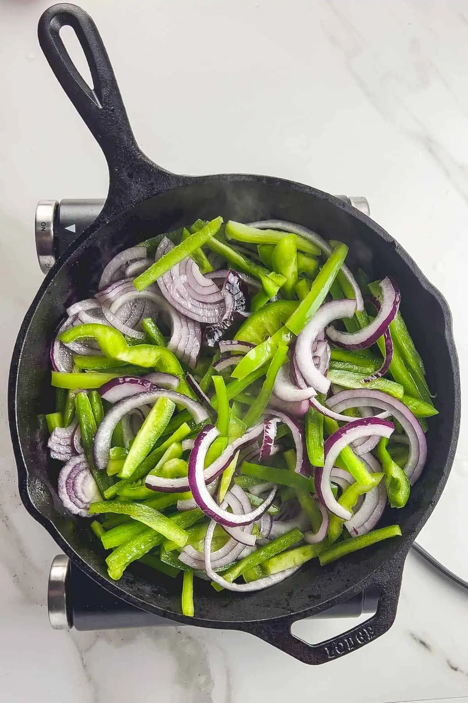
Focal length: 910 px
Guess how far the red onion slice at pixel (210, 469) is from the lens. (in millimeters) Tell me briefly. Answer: Close to 593 millimetres.
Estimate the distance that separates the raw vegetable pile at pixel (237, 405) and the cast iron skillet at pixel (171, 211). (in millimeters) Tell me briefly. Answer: 141 millimetres or so.
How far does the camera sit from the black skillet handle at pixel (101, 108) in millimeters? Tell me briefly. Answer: Approximately 575 millimetres.
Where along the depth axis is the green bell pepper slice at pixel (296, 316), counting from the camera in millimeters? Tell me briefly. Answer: Roughly 603 millimetres from the viewpoint.
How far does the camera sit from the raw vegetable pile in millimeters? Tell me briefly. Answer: Approximately 623 millimetres.
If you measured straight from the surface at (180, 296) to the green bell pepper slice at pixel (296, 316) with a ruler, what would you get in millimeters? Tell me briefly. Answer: Approximately 82 millimetres.
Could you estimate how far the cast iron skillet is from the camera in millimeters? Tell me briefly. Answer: Its depth is about 623 millimetres.
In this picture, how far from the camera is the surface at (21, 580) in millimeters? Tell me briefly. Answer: I'd estimate 705 millimetres.
